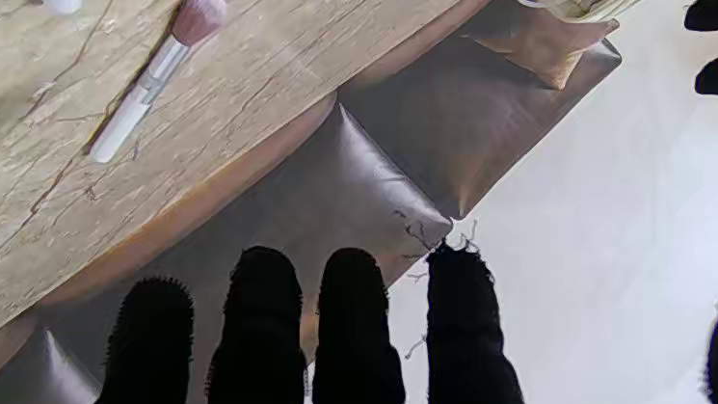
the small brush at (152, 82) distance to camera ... 25 cm
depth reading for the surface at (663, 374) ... 63 cm
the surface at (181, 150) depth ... 41 cm
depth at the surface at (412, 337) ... 56 cm
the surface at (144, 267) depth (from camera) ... 52 cm
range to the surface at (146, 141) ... 34 cm
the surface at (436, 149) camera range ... 66 cm
